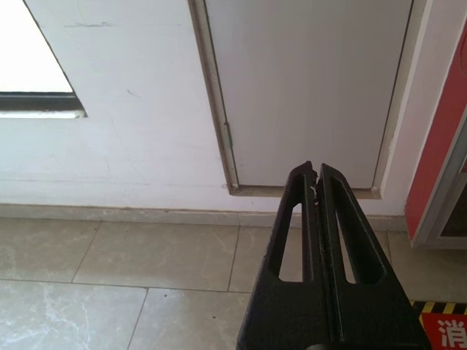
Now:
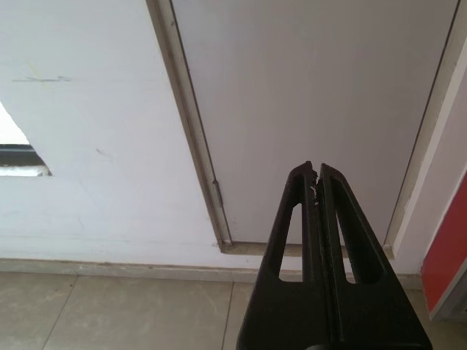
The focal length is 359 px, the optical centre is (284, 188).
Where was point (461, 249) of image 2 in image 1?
[433, 174]
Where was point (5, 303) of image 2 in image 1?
[37, 243]
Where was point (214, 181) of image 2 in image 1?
[225, 122]
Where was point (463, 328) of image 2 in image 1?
[441, 260]
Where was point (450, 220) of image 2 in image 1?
[426, 153]
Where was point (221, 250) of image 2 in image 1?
[230, 192]
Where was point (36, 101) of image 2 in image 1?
[81, 45]
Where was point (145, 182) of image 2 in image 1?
[166, 122]
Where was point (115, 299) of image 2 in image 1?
[135, 240]
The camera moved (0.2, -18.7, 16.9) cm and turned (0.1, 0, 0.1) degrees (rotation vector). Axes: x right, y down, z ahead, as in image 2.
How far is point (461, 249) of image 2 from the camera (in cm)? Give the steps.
Same point in image 1: (433, 174)
Lens distortion: small
Corrected for the turn = (433, 174) rotated by (-0.1, 0, -0.1) degrees = (433, 174)
Shift in y = 174 − 249 = -75 px
Pixels from centre = 174 − 188 = -14 px
Depth = (focal length × move down − pixels from centre × move ahead) ÷ shift = (359 × (-18.7) − (-14) × 16.9) ÷ (-75) = (-6713.3 − (-236.6)) ÷ (-75) = -6476.7 ÷ (-75) = 86.4 cm
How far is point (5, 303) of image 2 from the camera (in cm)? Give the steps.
Same point in image 1: (37, 243)
Lens distortion: too large to triangulate
Depth by eye ≈ 126.7 cm
